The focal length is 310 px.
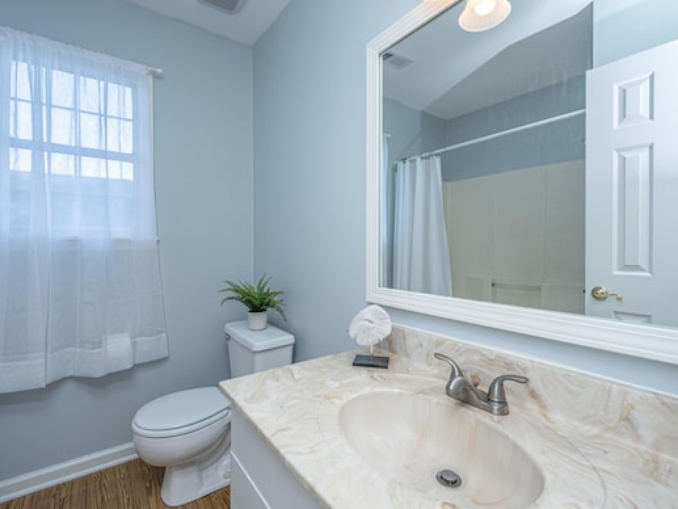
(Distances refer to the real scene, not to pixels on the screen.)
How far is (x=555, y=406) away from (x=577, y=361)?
0.11 meters

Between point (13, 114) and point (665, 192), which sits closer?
point (665, 192)

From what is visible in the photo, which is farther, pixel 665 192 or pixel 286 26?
pixel 286 26

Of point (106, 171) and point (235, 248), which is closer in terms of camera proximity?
point (106, 171)

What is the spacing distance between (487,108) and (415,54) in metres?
0.36

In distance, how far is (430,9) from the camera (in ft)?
3.19

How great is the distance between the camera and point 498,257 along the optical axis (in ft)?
2.82

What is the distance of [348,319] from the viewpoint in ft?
4.35

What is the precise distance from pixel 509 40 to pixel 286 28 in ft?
4.36

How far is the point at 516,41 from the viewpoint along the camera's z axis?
825 mm

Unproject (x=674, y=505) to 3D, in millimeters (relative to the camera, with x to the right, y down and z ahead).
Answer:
(499, 374, 485)

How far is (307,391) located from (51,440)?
1.58 meters

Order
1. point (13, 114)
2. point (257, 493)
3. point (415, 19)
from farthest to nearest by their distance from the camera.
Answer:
point (13, 114), point (415, 19), point (257, 493)

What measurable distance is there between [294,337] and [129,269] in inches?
37.4

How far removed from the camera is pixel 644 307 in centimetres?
63

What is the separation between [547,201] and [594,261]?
0.17m

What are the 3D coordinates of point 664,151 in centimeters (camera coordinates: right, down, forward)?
(61, -19, 60)

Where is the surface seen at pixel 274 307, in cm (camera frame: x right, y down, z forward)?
(-36, 29, 170)

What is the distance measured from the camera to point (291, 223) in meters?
1.69

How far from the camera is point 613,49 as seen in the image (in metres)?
0.66

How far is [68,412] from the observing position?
1541 mm

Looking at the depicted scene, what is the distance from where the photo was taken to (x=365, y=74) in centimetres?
122

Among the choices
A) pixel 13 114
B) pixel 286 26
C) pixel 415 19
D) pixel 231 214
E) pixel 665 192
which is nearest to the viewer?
pixel 665 192
